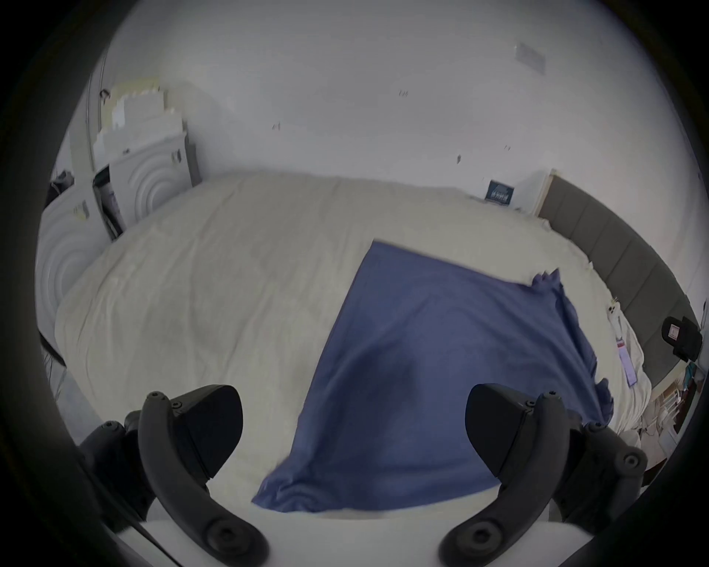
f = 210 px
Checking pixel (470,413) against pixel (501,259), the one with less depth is pixel (470,413).
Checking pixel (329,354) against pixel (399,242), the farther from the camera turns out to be pixel (399,242).
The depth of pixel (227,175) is 96.5 centimetres.
